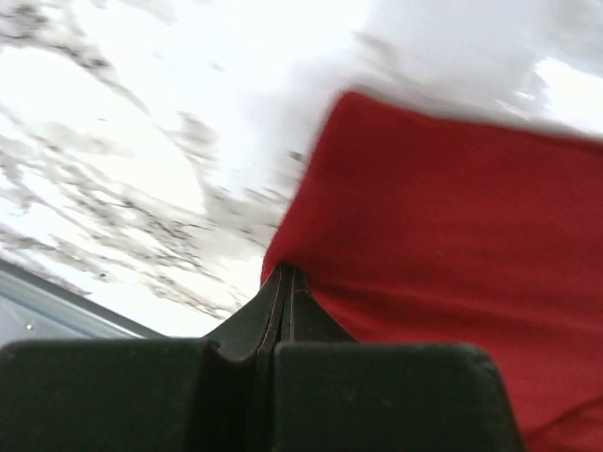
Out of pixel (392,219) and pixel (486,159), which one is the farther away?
pixel (392,219)
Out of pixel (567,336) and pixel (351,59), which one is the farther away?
pixel (567,336)
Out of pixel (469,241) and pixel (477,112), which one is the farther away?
pixel (469,241)
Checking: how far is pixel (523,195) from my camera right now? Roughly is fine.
approximately 9 centimetres
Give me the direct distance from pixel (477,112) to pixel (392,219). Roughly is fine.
approximately 4 centimetres
